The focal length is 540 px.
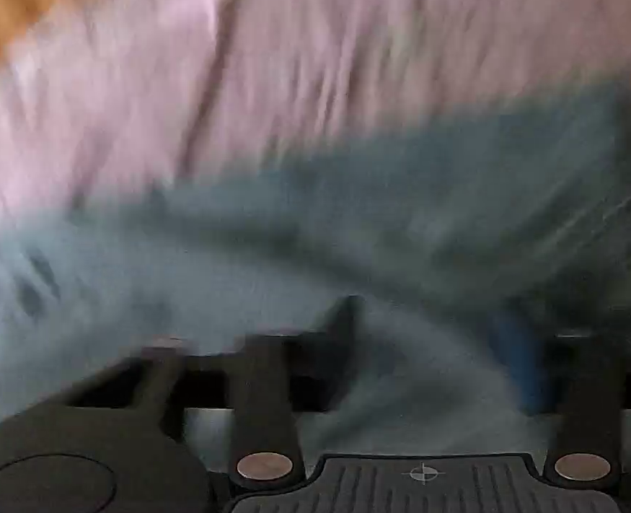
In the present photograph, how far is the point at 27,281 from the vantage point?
36.0 centimetres

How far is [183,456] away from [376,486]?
0.026 metres

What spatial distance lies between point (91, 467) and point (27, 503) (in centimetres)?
1.1

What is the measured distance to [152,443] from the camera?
0.069 meters

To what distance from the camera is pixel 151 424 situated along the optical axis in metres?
0.073

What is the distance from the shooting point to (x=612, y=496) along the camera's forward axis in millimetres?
54

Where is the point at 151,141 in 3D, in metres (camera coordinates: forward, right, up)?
(0.397, -0.130, 0.085)

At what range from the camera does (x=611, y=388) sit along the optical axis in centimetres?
7.1

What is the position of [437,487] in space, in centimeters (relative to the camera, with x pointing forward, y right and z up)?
(6.0, 1.4, -2.8)

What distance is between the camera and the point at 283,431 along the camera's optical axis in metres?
0.073

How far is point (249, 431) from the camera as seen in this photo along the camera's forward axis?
0.073 meters

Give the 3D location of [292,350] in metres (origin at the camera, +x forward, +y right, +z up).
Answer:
(0.095, -0.004, -0.016)

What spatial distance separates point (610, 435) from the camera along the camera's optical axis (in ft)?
0.200

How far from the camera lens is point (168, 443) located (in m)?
0.070
